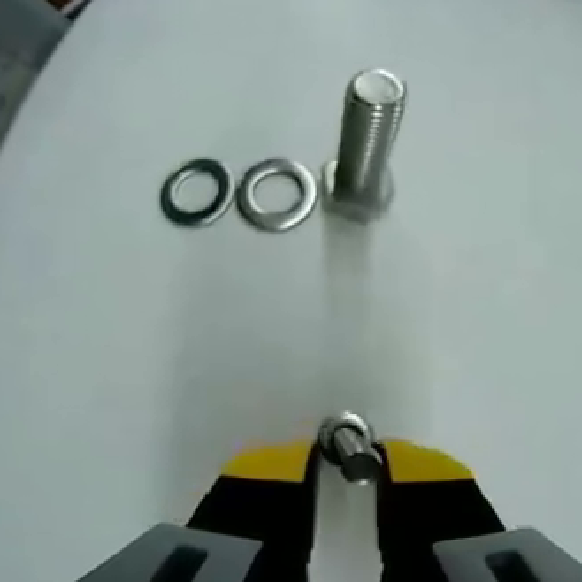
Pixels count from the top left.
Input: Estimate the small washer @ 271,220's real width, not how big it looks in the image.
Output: About 3.5 centimeters
